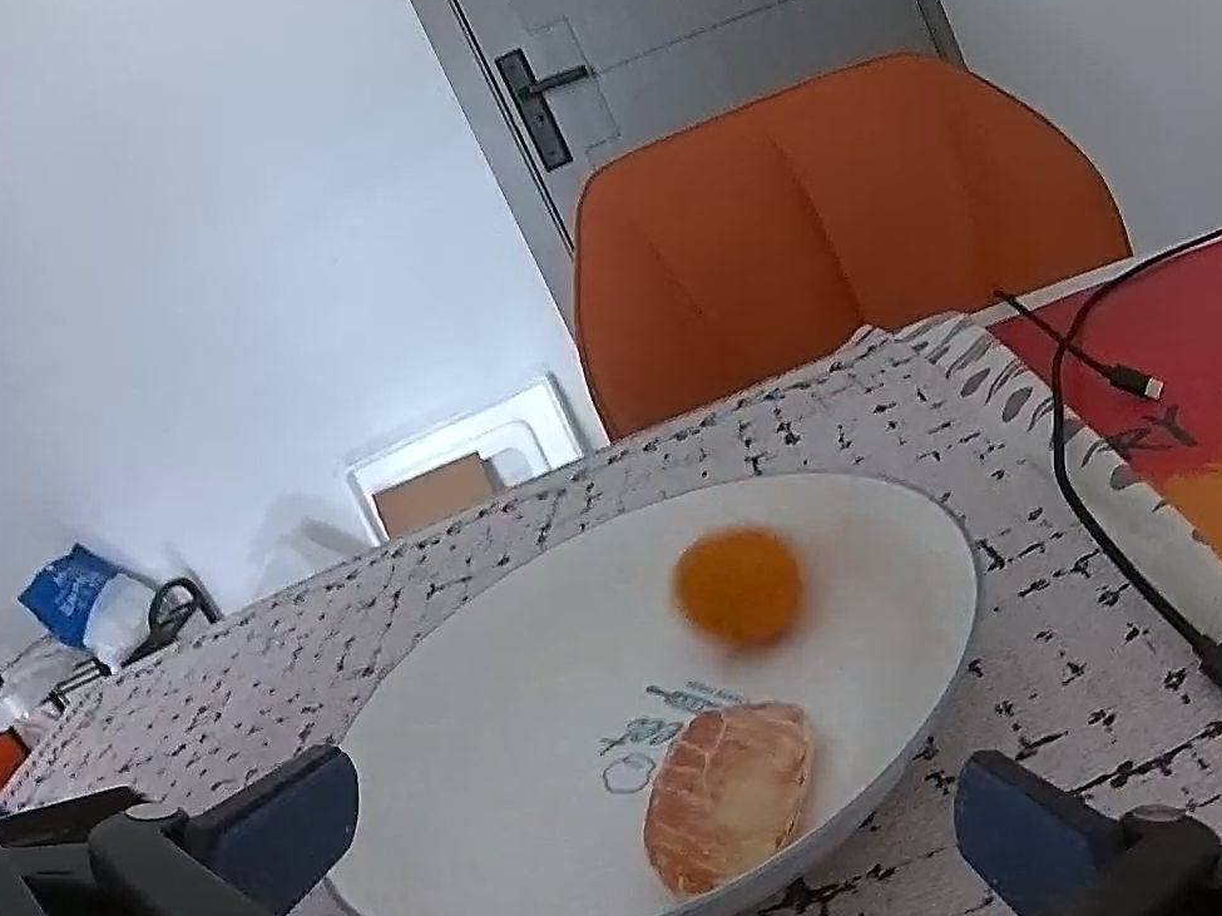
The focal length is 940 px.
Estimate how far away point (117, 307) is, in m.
1.677
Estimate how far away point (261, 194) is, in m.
1.600
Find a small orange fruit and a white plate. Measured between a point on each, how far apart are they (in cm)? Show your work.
Small orange fruit: pixel (738, 583), depth: about 28.8 cm
White plate: pixel (509, 747), depth: about 30.2 cm
Offset in the image plane: about 9.2 cm
Depth offset = 30.2 - 28.8 = 1.4 cm
Distance = sqrt(offset in the image plane^2 + depth offset^2) = sqrt(9.2^2 + 1.4^2) = 9.3 cm
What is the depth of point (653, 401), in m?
0.716
